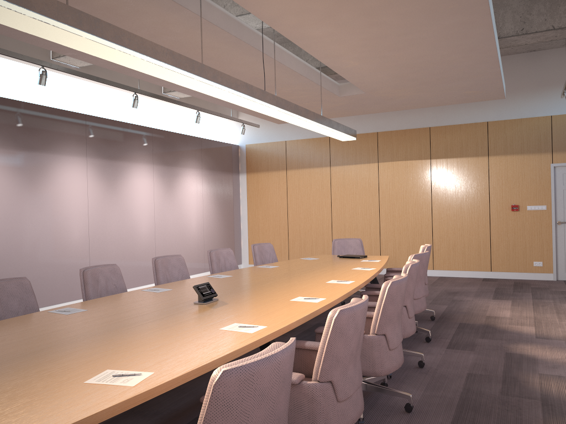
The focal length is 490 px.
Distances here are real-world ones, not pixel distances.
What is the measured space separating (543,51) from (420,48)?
5.32 m

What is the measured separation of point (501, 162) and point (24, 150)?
8.20 m

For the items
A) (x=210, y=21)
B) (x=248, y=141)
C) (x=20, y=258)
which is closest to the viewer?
(x=210, y=21)

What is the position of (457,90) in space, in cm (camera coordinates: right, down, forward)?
(253, -176, 710)

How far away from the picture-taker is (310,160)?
439 inches

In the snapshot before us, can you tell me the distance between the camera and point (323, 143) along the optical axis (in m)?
11.0

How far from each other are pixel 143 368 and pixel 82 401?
1.27 ft

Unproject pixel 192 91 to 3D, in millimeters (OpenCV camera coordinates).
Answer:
(-1245, -1656, 6751)

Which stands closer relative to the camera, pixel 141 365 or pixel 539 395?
pixel 141 365

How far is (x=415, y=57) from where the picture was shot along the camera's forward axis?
5.46 metres

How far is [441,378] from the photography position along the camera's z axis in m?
4.08

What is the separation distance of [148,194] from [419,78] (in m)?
5.23

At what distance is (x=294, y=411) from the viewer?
2405 mm

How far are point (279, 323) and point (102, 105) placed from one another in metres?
6.86

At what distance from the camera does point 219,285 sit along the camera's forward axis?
4.58 metres

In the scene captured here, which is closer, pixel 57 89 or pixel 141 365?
pixel 141 365

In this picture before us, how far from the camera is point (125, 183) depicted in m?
8.52

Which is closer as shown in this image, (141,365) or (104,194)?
(141,365)

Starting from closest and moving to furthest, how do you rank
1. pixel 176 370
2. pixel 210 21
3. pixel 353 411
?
pixel 176 370
pixel 353 411
pixel 210 21

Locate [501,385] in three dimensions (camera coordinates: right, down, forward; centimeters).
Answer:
(173, 138, 388)

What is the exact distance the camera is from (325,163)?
1098cm

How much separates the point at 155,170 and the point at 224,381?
320 inches

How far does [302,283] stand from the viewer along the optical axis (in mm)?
4546
